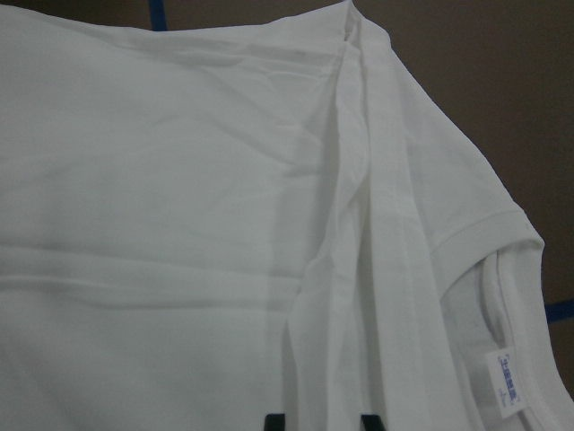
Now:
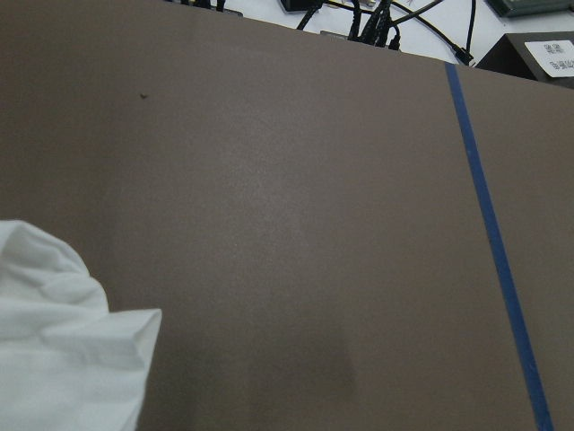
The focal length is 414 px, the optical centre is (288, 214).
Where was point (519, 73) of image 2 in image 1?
out of view
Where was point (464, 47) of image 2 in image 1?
out of view
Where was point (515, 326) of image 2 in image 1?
out of view
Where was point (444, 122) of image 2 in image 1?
out of view
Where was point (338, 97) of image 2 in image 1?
out of view
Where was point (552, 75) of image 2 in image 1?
out of view
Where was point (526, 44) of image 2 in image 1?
out of view
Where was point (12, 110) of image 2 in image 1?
out of view
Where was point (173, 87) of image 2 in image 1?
out of view
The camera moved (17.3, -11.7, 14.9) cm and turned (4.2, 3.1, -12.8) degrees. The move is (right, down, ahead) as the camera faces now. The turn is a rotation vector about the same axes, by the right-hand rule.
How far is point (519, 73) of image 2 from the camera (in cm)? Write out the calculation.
In image 1: out of view, so can't triangulate
Estimated depth ≈ 42.9 cm
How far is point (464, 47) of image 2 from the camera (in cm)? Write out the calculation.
In image 1: out of view, so can't triangulate
Estimated depth ≈ 51.7 cm
